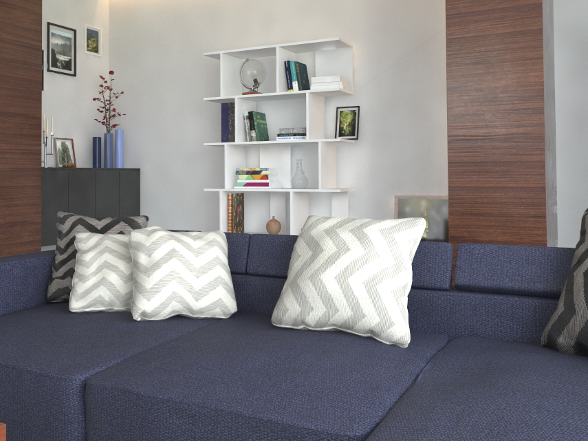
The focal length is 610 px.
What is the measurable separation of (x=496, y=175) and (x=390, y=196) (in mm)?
1471

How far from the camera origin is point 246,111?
15.3ft

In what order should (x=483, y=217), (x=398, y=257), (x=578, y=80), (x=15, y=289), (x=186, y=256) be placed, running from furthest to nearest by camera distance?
(x=578, y=80), (x=483, y=217), (x=15, y=289), (x=186, y=256), (x=398, y=257)

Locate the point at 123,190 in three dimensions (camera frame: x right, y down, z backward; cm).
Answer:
(-147, -26, -521)

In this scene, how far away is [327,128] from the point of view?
4611mm

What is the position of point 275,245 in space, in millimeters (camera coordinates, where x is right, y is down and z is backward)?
(-76, 98, -2474)

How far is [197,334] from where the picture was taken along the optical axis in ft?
6.98

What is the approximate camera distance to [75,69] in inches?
202

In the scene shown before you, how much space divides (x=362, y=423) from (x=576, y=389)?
52 centimetres

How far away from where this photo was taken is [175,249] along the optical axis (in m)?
2.36

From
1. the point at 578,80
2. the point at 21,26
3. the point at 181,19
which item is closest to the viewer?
the point at 578,80

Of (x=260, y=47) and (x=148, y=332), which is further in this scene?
(x=260, y=47)

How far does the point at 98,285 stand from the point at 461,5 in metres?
2.18

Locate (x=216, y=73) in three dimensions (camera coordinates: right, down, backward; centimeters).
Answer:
(-65, -124, -501)

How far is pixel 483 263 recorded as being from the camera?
2153mm

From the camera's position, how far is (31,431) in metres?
1.81

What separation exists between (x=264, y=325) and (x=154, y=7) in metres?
3.96

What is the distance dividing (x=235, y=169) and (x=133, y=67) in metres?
1.53

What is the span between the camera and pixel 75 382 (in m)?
1.74

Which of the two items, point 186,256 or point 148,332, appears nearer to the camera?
point 148,332

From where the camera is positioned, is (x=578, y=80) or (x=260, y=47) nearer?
(x=578, y=80)

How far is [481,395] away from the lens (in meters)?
1.48

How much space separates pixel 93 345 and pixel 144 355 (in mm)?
210
